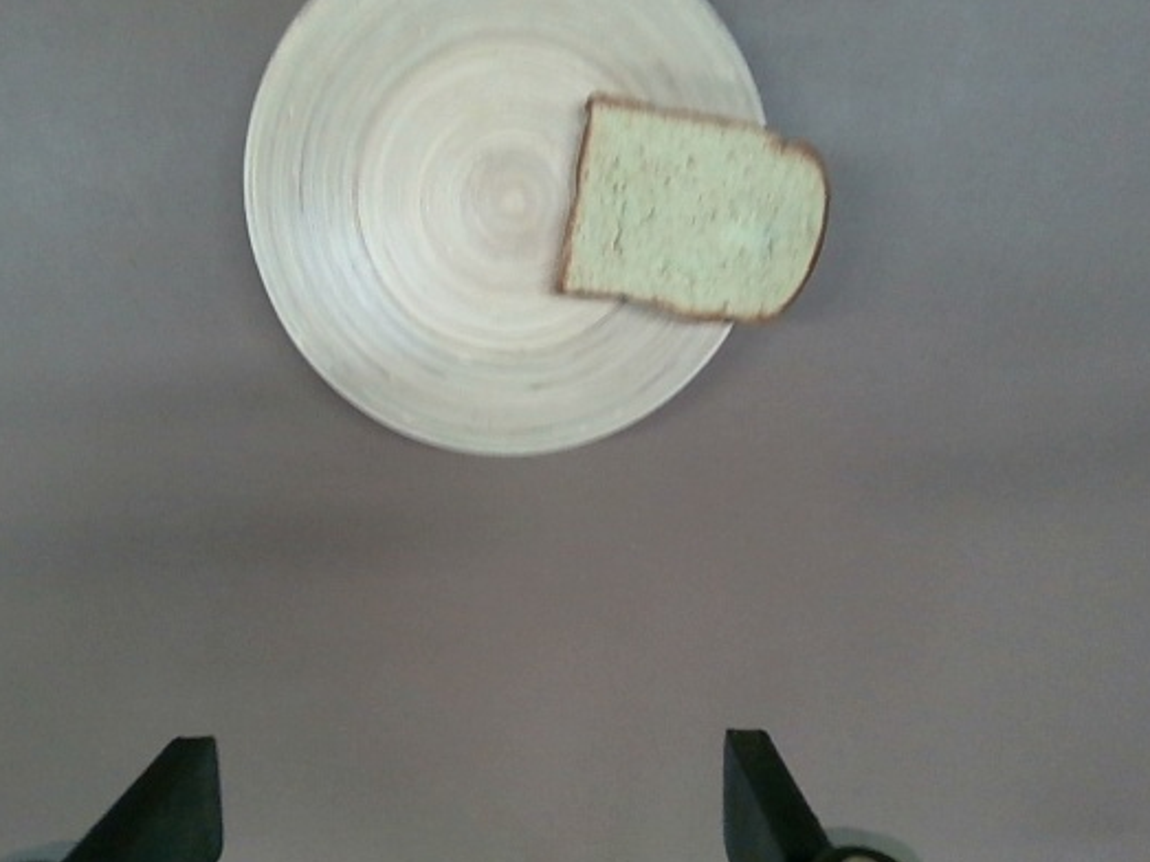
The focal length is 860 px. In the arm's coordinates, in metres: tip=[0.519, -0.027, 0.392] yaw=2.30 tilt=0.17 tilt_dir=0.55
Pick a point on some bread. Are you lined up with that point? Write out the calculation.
Bread: at (695, 220)
Spot straight below the gripper: (531, 369)
Offset right in the picture ≈ 0.096 m
Offset up in the picture ≈ 0.089 m
Picture right, in the arm's axes = (cos(yaw), sin(yaw)) = (cos(2.30), sin(2.30)) = (-0.666, 0.746)
Picture up, in the arm's axes = (-sin(yaw), cos(yaw)) = (-0.746, -0.666)
Move = offset right · picture right + offset up · picture up = 0.096 · (-0.666, 0.746) + 0.089 · (-0.746, -0.666) = (-0.130, 0.012) m
Target = tip + move = (0.519, -0.027) + (-0.130, 0.012) = (0.389, -0.015) m
Distance to move = √((-0.130)² + 0.012²) = 0.131 m
Lined up (within 0.02 m)? 0.131 ≥ 0.02, so no
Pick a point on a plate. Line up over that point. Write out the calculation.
Plate: at (418, 115)
Spot straight below the gripper: (531, 369)
Offset right in the picture ≈ -0.063 m
Offset up in the picture ≈ 0.153 m
Picture right, in the arm's axes = (cos(yaw), sin(yaw)) = (cos(2.30), sin(2.30)) = (-0.666, 0.746)
Picture up, in the arm's axes = (-sin(yaw), cos(yaw)) = (-0.746, -0.666)
Move = offset right · picture right + offset up · picture up = -0.063 · (-0.666, 0.746) + 0.153 · (-0.746, -0.666) = (-0.072, -0.149) m
Target = tip + move = (0.519, -0.027) + (-0.072, -0.149) = (0.447, -0.176) m
Distance to move = √((-0.072)² + (-0.149)²) = 0.165 m
Lined up to begin with (within 0.02 m)? 0.165 ≥ 0.02, so no
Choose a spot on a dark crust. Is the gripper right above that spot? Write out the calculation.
Dark crust: at (799, 148)
Spot straight below the gripper: (531, 369)
Offset right in the picture ≈ 0.149 m
Offset up in the picture ≈ 0.127 m
Picture right, in the arm's axes = (cos(yaw), sin(yaw)) = (cos(2.30), sin(2.30)) = (-0.666, 0.746)
Picture up, in the arm's axes = (-sin(yaw), cos(yaw)) = (-0.746, -0.666)
Move = offset right · picture right + offset up · picture up = 0.149 · (-0.666, 0.746) + 0.127 · (-0.746, -0.666) = (-0.194, 0.027) m
Target = tip + move = (0.519, -0.027) + (-0.194, 0.027) = (0.325, 0.000) m
Distance to move = √((-0.194)² + 0.027²) = 0.196 m
Lined up (within 0.02 m)? 0.196 ≥ 0.02, so no
